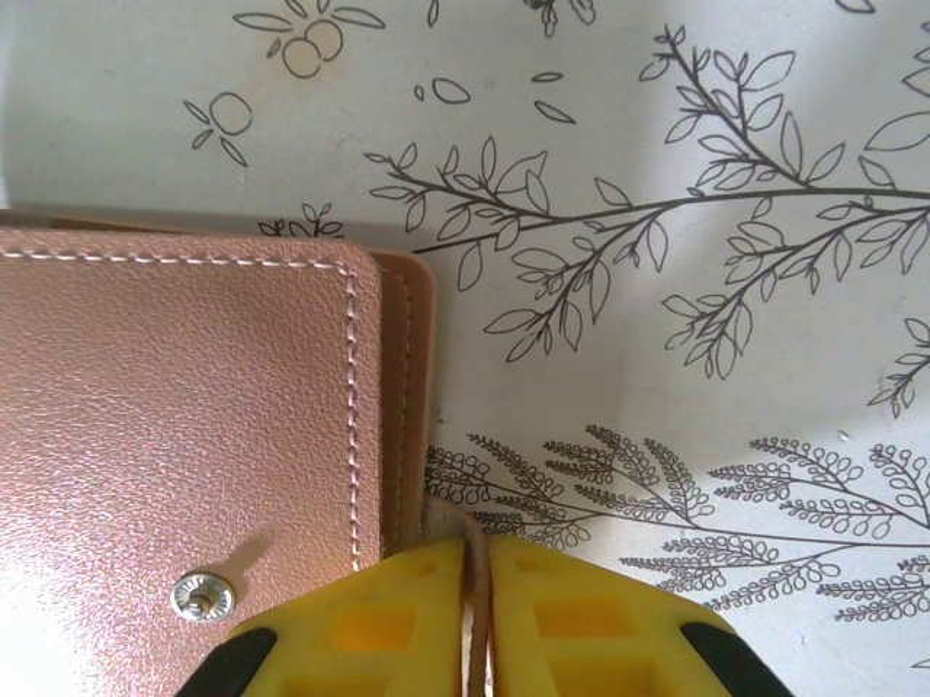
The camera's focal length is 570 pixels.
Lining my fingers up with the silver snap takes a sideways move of 4 cm to the left.
